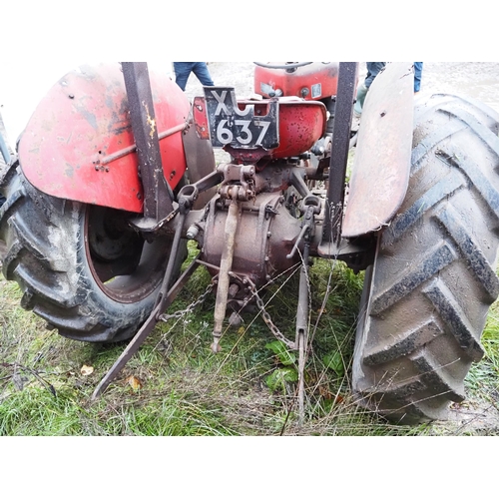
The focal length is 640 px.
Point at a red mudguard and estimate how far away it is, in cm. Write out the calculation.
Location: (99, 139)
Opposite edges: (19, 159), (187, 115)
Size in pixels = √((187 - 19)² + (159 - 115)²) = 174 px
Real size ≈ 66.6 cm
Distance from the camera = focal length × real size / size in pixels = 640 × 66.6 / 174 = 245.0 cm
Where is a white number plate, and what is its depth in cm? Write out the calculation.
Location: (241, 121)
Opposite edges: (206, 105), (277, 137)
Size in pixels = √((277 - 206)² + (137 - 105)²) = 78 px
Real size ≈ 30.2 cm
Distance from the camera = focal length × real size / size in pixels = 640 × 30.2 / 78 = 247.8 cm
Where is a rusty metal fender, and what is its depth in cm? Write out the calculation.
Location: (381, 153)
Opposite edges: (365, 233), (399, 63)
Size in pixels = √((399 - 365)² + (233 - 63)²) = 173 px
Real size ≈ 57.8 cm
Distance from the camera = focal length × real size / size in pixels = 640 × 57.8 / 173 = 213.8 cm
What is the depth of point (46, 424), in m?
2.549
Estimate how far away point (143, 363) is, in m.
2.823
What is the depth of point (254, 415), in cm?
250.2
